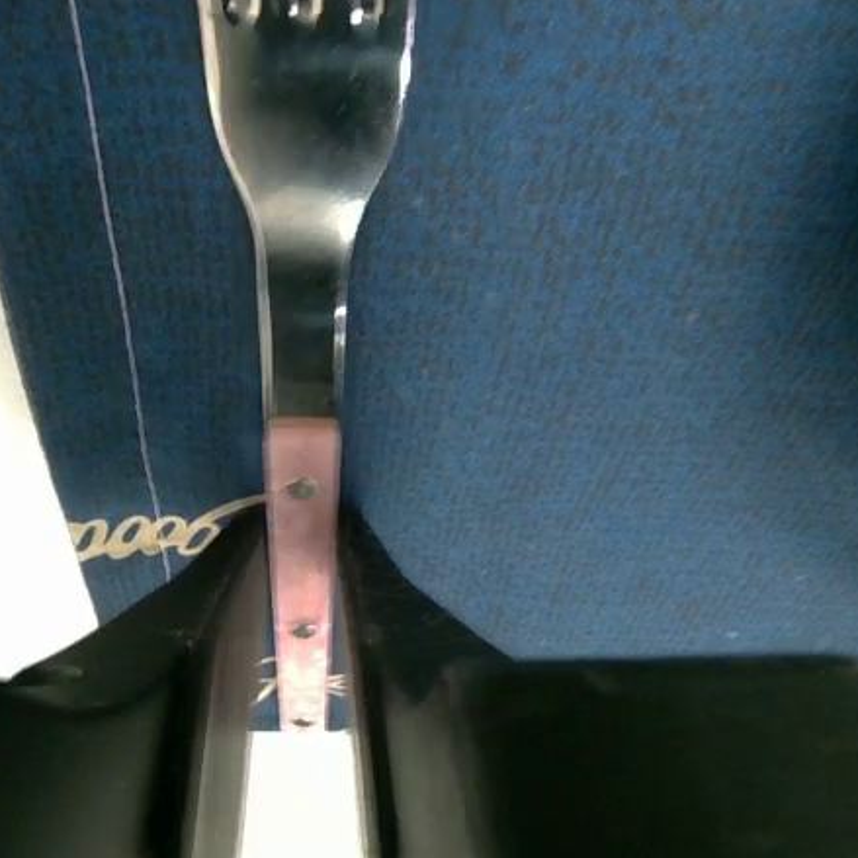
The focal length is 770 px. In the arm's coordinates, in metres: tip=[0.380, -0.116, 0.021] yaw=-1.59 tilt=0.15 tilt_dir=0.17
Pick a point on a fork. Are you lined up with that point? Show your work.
Fork: pixel (305, 43)
Where the gripper would land: (300, 530)
Offset right in the image ≈ 0.004 m
Offset up in the image ≈ 0.089 m
Image right, in the arm's axes = (cos(yaw), sin(yaw)) = (cos(-1.59), sin(-1.59)) = (-0.019, -1.000)
Image up, in the arm's axes = (-sin(yaw), cos(yaw)) = (1.000, -0.019)
Move = offset right × image right + offset up × image up = 0.004 × (-0.019, -1.000) + 0.089 × (1.000, -0.019) = (0.089, -0.006) m
Goal = tip + move = (0.380, -0.116) + (0.089, -0.006) = (0.469, -0.122) m
Distance to move = √(0.089² + (-0.006)²) = 0.089 m
Lined up (within 0.02 m)? 0.089 ≥ 0.02, so no
